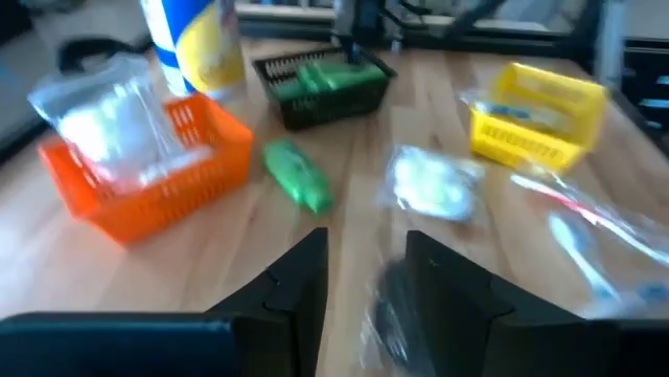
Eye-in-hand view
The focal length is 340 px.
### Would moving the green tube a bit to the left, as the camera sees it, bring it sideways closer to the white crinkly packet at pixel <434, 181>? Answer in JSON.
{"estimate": "no"}

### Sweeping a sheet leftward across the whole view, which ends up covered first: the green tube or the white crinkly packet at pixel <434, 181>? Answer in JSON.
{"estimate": "the white crinkly packet"}

